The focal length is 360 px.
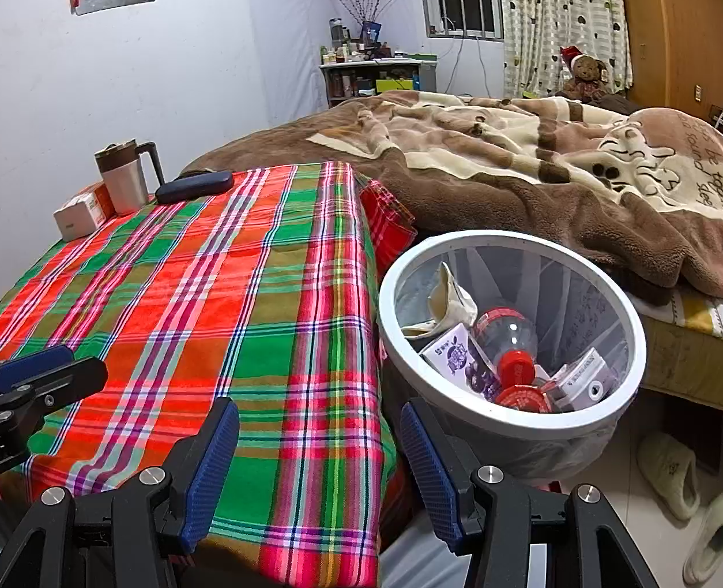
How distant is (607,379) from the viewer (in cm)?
23.5

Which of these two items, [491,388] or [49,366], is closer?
[49,366]

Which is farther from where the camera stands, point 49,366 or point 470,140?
point 470,140

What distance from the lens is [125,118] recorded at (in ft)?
3.366

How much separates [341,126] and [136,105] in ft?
2.838

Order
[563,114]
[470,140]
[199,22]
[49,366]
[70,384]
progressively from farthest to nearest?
1. [199,22]
2. [563,114]
3. [470,140]
4. [49,366]
5. [70,384]

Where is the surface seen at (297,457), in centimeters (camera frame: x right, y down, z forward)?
(-3.6, 9.4, 18.8)

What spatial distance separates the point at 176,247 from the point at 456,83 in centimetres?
252.3

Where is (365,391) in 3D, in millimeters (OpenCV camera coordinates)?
(4, 63, 225)

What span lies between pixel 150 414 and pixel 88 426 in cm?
5.9

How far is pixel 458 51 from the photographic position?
2085 millimetres

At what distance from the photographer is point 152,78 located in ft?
3.520

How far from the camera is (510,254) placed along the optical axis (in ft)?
1.203

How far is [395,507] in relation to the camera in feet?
0.866

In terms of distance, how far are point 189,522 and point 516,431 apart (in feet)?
0.612

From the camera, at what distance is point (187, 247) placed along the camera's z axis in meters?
0.403

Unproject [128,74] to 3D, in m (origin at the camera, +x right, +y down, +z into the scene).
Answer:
(-0.860, -0.889, 0.962)

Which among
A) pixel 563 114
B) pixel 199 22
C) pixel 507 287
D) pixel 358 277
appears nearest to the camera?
pixel 358 277

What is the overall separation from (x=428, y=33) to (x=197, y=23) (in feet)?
5.572

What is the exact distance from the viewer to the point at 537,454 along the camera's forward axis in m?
0.205

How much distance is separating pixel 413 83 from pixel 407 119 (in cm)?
124.4

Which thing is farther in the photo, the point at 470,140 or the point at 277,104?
the point at 277,104

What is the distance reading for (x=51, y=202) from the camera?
2.726ft
